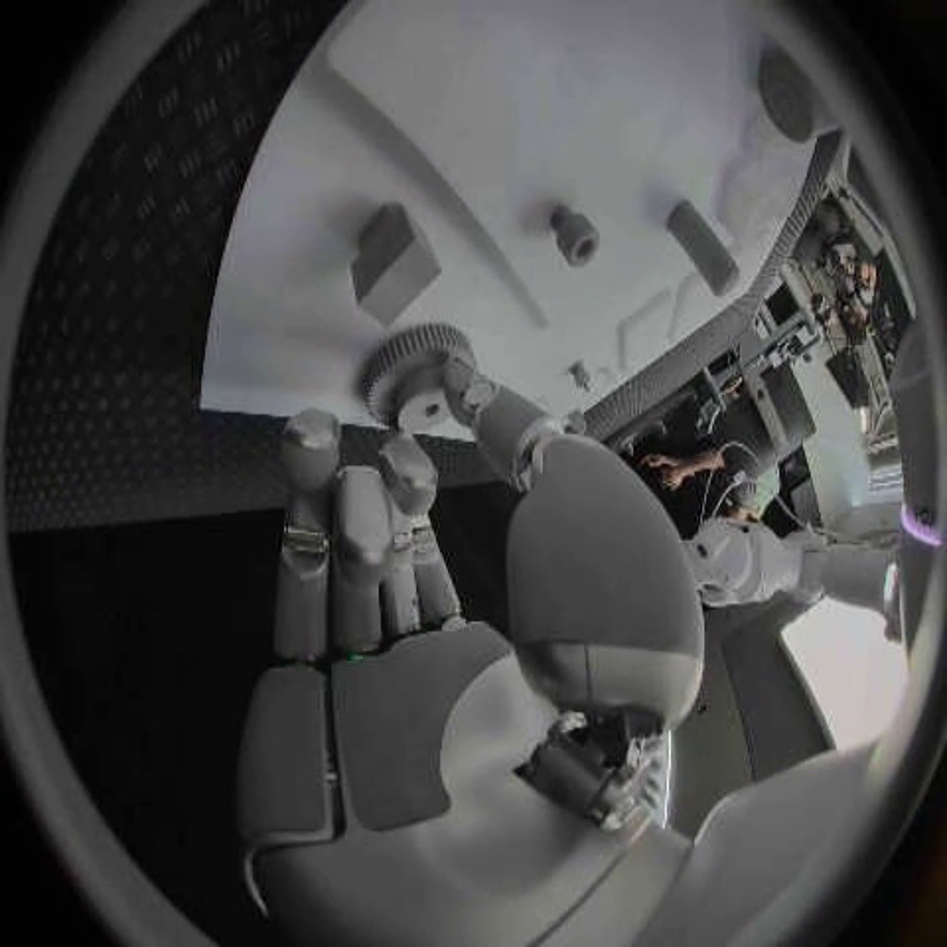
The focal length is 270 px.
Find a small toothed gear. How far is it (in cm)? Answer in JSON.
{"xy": [413, 354], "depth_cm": 11.1}
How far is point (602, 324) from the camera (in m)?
0.169
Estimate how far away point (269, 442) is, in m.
0.134
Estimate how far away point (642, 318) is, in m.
0.172
